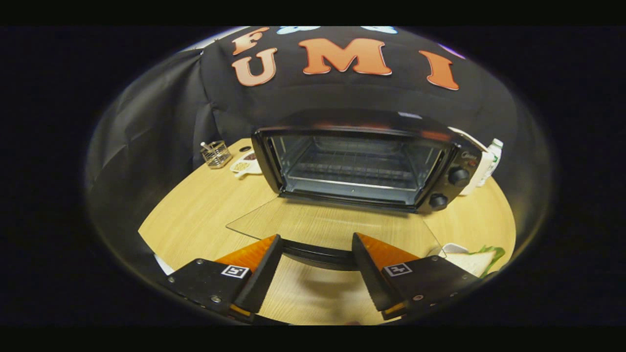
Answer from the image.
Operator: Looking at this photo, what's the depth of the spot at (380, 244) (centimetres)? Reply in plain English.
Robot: About 11.6 centimetres from the camera.
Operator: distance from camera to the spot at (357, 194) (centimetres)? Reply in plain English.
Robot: About 32.9 centimetres.
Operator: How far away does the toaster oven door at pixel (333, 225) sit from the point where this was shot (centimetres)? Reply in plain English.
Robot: 31.1 centimetres, roughly.
